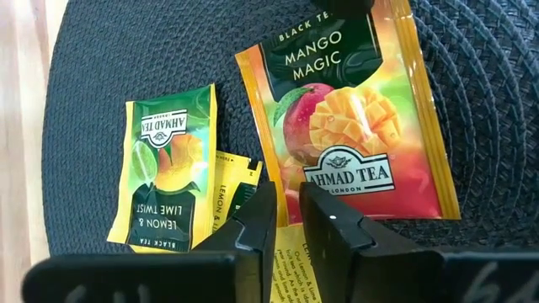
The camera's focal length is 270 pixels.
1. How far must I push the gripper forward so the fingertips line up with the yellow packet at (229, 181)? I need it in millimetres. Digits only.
16
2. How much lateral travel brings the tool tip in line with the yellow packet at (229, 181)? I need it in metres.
0.03 left
